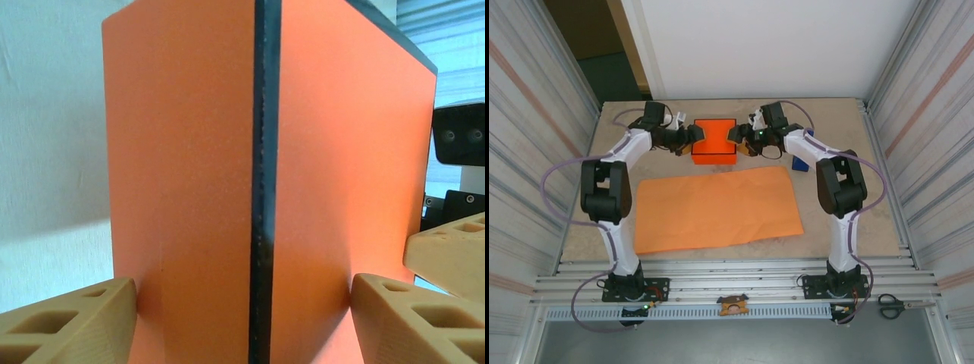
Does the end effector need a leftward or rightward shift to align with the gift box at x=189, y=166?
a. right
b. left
b
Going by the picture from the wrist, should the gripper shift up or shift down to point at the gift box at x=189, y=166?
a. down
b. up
b
